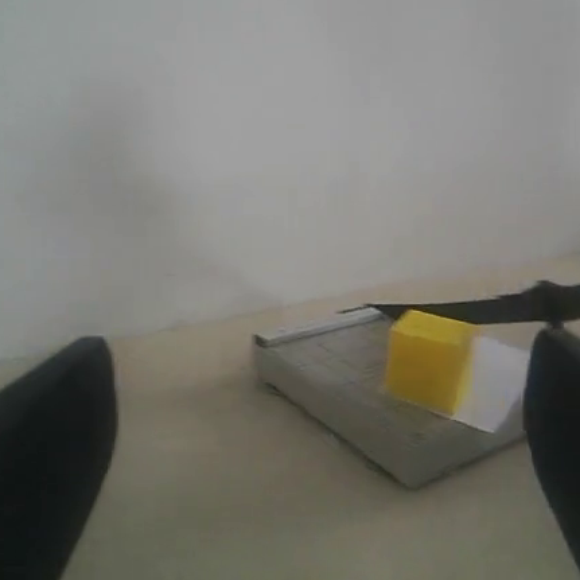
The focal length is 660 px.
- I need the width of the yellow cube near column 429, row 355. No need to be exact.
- about 7 centimeters
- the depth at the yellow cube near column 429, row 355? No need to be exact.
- about 55 centimeters
